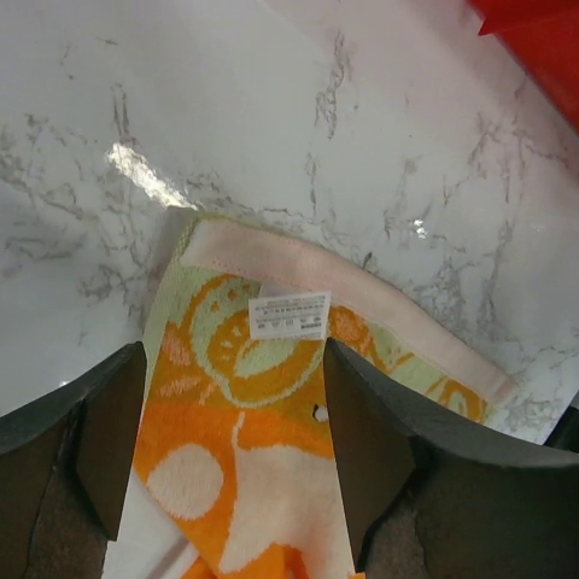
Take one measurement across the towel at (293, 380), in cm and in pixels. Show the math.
Real size ~ 13.9 cm
Endpoints: (180, 528), (373, 277)
Size in pixels = sqrt((373 - 180)**2 + (528 - 277)**2) = 317 px
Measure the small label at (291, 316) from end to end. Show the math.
Real size ~ 3.0 cm
Endpoints: (250, 316), (327, 316)
Size in pixels = 327 - 250 = 77 px
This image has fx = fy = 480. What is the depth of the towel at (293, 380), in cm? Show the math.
Distance = focal length * real size / size in pixels = 480 * 13.9 / 317 = 21.0 cm
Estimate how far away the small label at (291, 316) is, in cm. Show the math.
Distance = focal length * real size / size in pixels = 480 * 3.0 / 77 = 18.7 cm
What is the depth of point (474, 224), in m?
0.246
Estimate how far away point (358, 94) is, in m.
0.196
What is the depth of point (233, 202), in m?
0.183
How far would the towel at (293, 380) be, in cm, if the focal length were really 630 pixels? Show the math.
Distance = focal length * real size / size in pixels = 630 * 13.9 / 317 = 27.6 cm
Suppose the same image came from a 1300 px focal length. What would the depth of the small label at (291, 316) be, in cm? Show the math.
Distance = focal length * real size / size in pixels = 1300 * 3.0 / 77 = 50.6 cm
